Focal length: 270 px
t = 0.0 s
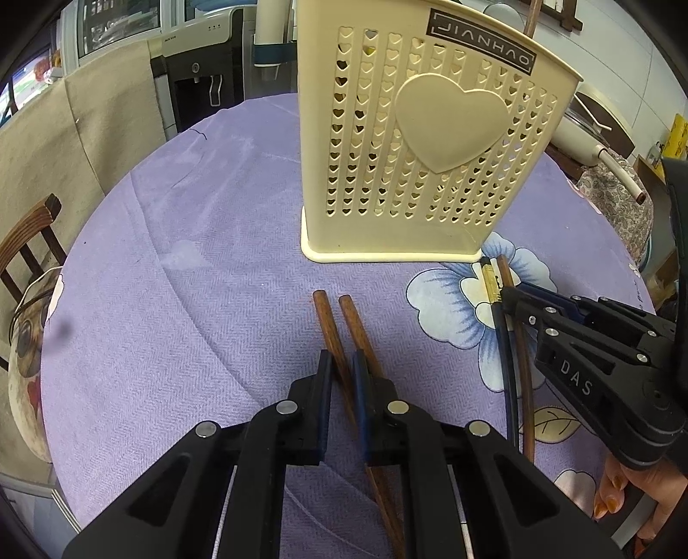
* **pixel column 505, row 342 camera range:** 140mm
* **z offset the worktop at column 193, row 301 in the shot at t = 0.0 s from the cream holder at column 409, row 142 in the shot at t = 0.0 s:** 40mm
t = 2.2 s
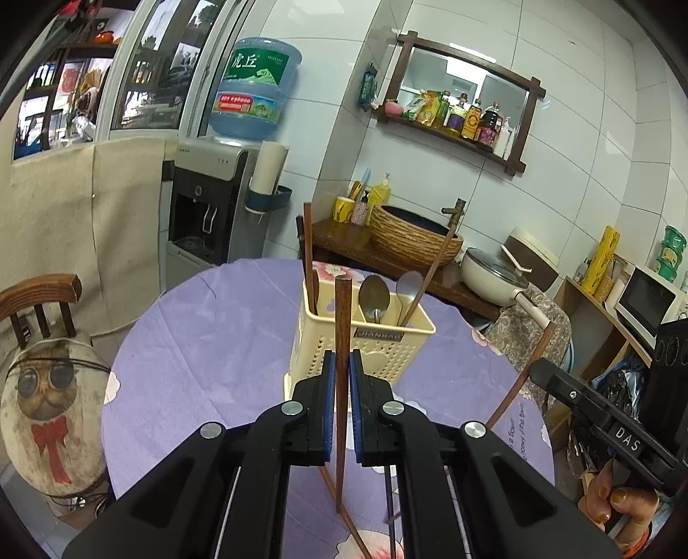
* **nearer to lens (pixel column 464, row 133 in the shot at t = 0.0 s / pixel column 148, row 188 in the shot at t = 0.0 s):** pixel column 464, row 133 in the shot at t = 0.0 s
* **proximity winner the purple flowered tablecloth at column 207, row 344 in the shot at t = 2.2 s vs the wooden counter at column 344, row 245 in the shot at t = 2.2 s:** the purple flowered tablecloth
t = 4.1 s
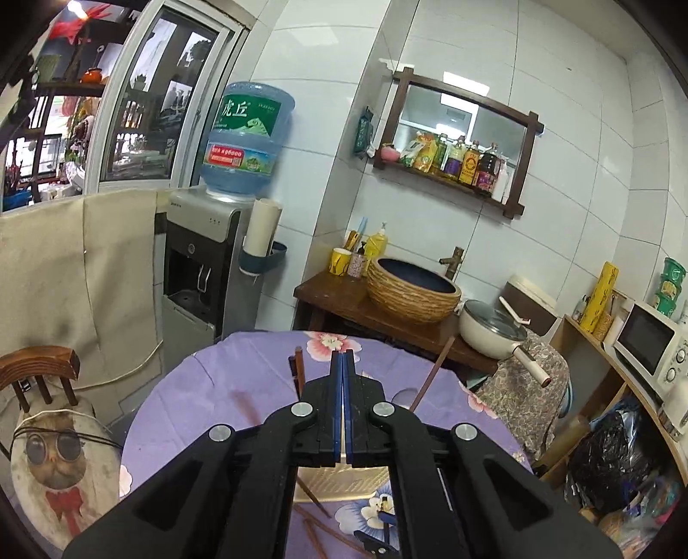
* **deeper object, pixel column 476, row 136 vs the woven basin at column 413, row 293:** pixel column 476, row 136
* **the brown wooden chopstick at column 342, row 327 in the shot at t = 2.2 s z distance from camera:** 117mm
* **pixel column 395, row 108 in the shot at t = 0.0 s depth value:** 87mm
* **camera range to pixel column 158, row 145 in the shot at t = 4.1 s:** 670mm
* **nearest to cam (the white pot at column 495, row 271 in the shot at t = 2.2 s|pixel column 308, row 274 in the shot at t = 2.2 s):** pixel column 308, row 274 in the shot at t = 2.2 s
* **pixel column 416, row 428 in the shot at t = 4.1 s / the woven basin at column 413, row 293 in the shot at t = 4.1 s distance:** 806mm
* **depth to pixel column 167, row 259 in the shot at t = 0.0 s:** 156mm
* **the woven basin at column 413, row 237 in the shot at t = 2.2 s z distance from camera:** 855mm
